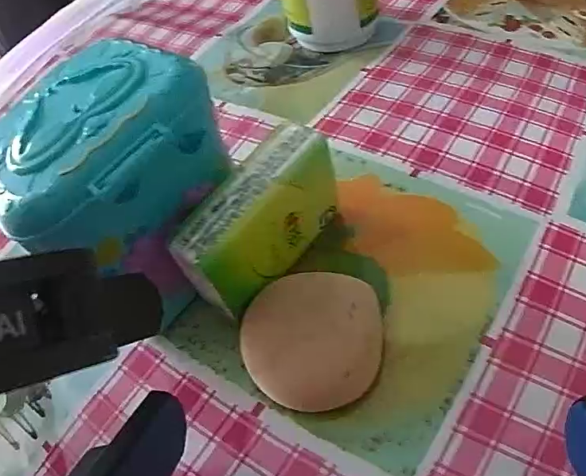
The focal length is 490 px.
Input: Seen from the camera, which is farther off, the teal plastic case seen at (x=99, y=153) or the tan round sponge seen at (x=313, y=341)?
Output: the tan round sponge
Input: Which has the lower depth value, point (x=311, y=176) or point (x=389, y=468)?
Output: point (x=389, y=468)
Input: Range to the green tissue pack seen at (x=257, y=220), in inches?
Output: 6.2 in
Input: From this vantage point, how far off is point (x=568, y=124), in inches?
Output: 8.3 in
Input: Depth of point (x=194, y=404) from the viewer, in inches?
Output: 6.7 in
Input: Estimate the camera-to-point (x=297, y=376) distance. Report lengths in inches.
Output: 6.1 in
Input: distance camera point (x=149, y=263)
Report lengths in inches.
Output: 6.4 in
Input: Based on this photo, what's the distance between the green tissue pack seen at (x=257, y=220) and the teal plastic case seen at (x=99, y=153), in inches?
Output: 2.2 in
